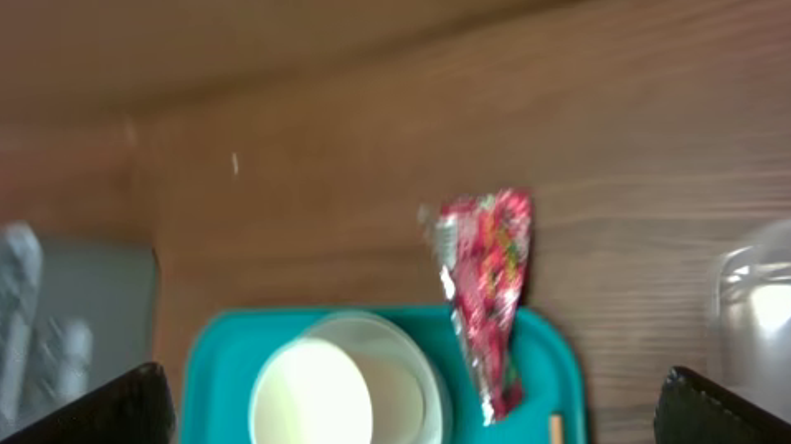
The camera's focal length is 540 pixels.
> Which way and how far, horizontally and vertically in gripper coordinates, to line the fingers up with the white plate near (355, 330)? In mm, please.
Left by 34mm, down by 131mm
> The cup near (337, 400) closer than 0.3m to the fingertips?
Yes
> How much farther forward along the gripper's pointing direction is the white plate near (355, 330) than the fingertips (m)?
Approx. 0.182m
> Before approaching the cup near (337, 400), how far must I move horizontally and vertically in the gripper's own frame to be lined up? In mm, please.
Left by 38mm, down by 132mm
